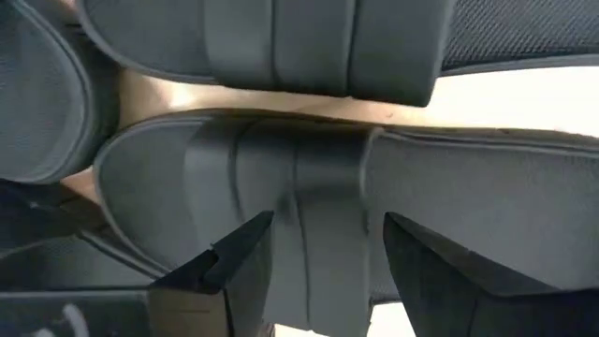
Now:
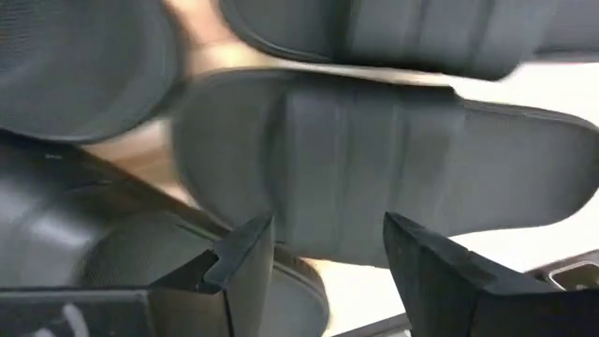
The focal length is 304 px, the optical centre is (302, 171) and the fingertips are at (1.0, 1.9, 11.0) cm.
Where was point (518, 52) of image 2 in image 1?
[430, 72]
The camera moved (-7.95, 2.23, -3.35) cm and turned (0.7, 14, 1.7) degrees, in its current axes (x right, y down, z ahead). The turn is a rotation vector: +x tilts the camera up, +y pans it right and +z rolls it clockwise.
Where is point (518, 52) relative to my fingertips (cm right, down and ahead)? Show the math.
Match in image 1: (430, 72)
Lens distortion: small
With the camera's turn undone = (430, 72) rotated by (-0.7, -14, -1.7) degrees = (346, 80)
Disparity in x = 346 - 518 = -172 px
Pixels from centre = 346 - 302 = 44 px
Depth = (focal length × move right - pixels from centre × move ahead) / disparity = (304 × (-7.95) - 44 × (-3.35)) / (-172) = (-2416.8 - (-147.4)) / (-172) = -2269.4 / (-172) = 13.2 cm
Right of the camera ≈ 9.6 cm
Down from the camera ≈ -5.2 cm
Offset = (right, down, depth) - fingertips = (9.6, -5.2, 13.2) - (1.0, 1.9, 11.0) = (8.6, -7.1, 2.2) cm
Between the fingers? no
